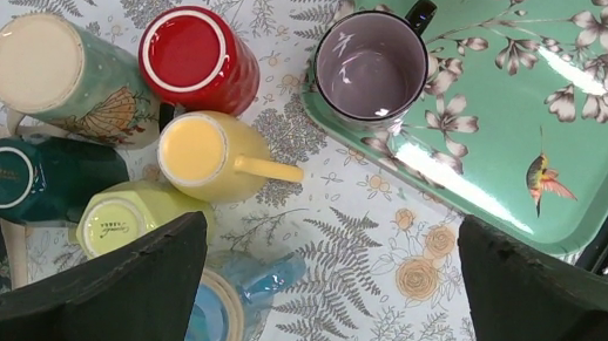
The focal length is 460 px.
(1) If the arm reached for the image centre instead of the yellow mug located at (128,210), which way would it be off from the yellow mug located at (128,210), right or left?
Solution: right
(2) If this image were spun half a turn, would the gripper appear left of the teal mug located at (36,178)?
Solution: yes
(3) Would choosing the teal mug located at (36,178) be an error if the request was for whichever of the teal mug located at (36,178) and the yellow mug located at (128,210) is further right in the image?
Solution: yes
